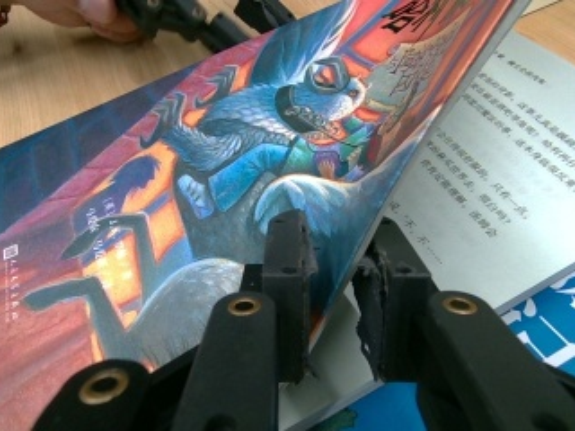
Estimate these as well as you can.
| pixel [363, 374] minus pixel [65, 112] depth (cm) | -12.3 |
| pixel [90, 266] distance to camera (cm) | 15.1 |
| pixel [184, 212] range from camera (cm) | 15.0 |
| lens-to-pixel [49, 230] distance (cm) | 17.4 |
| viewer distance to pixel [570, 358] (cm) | 13.7 |
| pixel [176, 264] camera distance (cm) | 13.2 |
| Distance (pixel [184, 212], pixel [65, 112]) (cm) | 16.5 |
